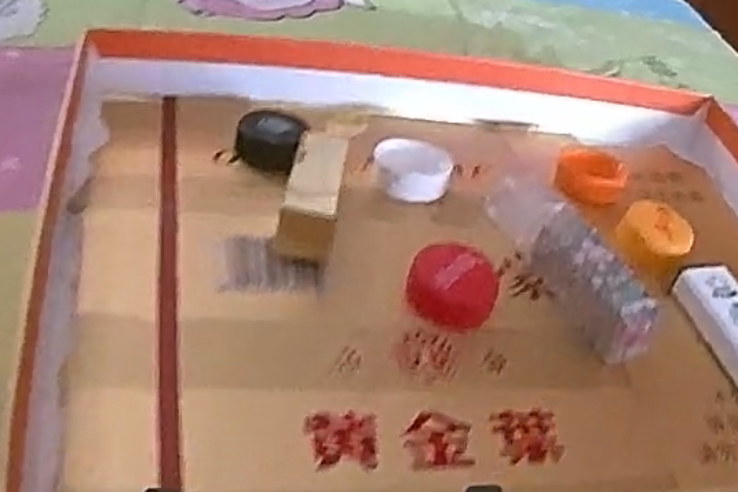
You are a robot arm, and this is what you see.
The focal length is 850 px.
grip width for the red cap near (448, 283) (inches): 1
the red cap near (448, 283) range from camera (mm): 266
